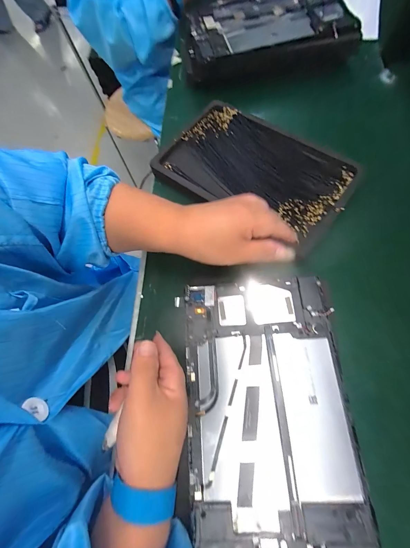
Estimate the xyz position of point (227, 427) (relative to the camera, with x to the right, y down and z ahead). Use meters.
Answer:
(0.021, 0.143, 0.234)

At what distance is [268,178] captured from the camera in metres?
0.334

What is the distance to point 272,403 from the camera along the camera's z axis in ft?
0.775

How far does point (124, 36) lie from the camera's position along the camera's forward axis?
19.86 inches

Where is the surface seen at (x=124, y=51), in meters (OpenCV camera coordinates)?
(-0.173, -0.477, 0.537)

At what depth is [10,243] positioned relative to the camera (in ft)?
0.605

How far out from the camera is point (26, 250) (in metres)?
0.198

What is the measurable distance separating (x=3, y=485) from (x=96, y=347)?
135mm

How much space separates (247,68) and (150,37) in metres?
0.257

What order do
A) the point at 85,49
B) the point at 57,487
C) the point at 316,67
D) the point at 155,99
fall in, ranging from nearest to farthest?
the point at 57,487 → the point at 316,67 → the point at 155,99 → the point at 85,49

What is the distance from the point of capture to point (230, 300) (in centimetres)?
27.9

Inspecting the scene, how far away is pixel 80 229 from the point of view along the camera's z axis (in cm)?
23.3

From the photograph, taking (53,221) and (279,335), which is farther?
(279,335)

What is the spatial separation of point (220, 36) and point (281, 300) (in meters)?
0.413

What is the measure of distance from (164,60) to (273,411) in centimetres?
83.4

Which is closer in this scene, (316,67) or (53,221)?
(53,221)

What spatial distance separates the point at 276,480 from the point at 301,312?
15.3 centimetres

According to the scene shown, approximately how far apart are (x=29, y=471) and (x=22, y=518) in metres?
0.027

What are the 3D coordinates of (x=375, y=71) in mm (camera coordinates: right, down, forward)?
(277, -328, 405)

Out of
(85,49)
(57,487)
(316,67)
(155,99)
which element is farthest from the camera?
(85,49)

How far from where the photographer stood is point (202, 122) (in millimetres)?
375

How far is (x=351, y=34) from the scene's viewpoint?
0.372 meters
